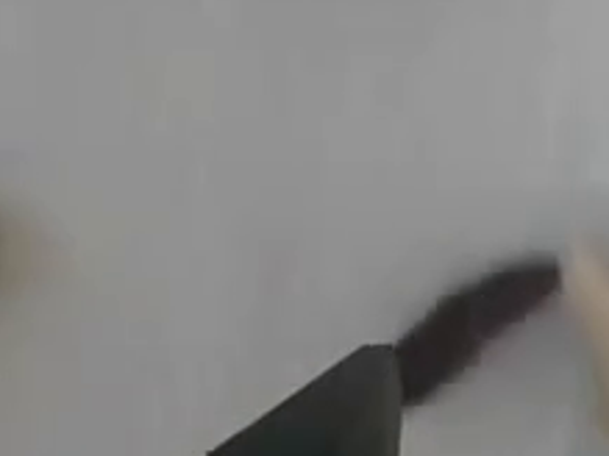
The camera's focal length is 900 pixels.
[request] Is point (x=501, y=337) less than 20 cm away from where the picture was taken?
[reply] no
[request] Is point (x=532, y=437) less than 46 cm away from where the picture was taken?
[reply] yes
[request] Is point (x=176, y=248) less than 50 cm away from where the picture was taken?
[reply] yes
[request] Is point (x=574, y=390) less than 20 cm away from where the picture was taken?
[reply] no
